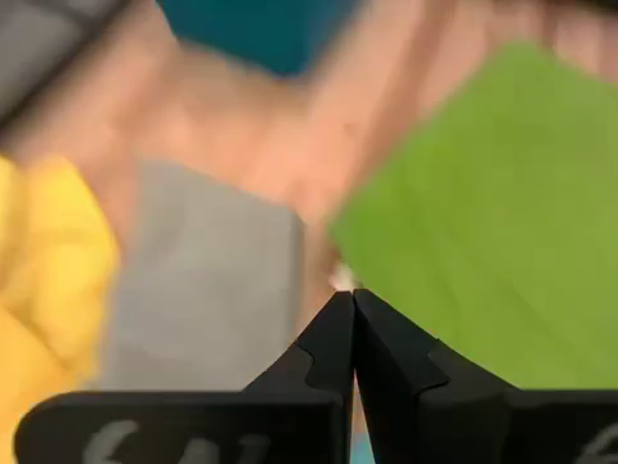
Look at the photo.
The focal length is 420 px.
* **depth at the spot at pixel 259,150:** 41 centimeters
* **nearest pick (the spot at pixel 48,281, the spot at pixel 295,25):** The spot at pixel 48,281
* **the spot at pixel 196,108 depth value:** 43 centimeters
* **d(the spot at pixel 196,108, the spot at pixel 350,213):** 19 centimeters
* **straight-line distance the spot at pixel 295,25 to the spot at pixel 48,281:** 31 centimeters
